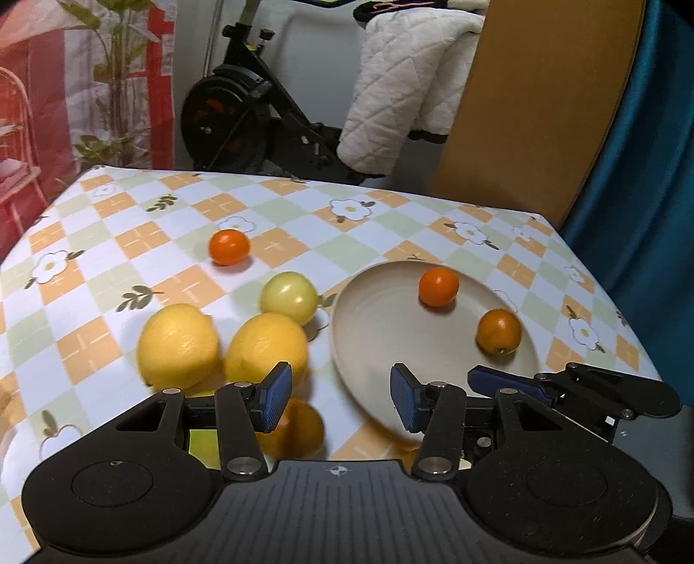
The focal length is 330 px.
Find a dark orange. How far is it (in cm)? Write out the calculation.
Position in the image: (227, 247)
Opposite edges: (229, 229), (229, 265)
Span in pixels = 265 − 229 = 36 px
Actual span ≈ 3.4 cm
Distance from the camera = focal length × actual span / span in pixels = 330 × 3.4 / 36 = 31.2 cm
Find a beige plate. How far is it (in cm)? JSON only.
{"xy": [381, 326], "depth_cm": 28.1}
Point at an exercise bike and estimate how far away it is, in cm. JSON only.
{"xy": [232, 132], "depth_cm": 107.1}
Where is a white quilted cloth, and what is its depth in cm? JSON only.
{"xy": [417, 54], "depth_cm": 58.0}
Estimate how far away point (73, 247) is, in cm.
28.2
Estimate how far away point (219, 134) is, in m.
1.102
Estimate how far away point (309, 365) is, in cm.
24.8
